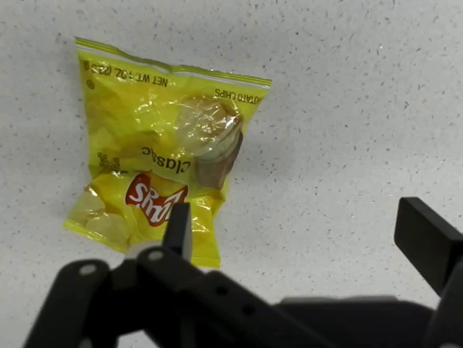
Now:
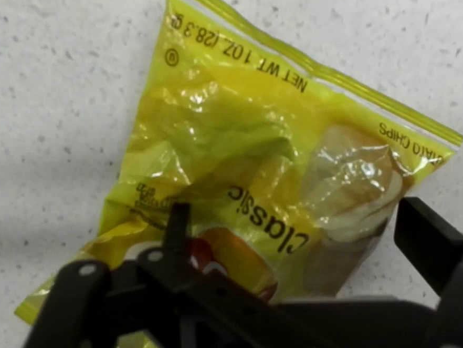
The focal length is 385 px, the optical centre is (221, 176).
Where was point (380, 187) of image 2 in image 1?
moved
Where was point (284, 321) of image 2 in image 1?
on the gripper
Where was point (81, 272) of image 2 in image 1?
on the gripper
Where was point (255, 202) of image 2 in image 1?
moved
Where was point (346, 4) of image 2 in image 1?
out of view
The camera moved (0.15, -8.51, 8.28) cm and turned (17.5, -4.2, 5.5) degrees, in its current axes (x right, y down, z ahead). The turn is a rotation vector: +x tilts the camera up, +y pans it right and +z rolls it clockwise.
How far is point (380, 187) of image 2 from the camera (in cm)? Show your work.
In image 1: it moved, so can't triangulate
Depth ≈ 14.4 cm
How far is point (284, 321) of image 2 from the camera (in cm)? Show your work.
In image 1: it moves with the camera, so can't triangulate
Depth ≈ 8.0 cm
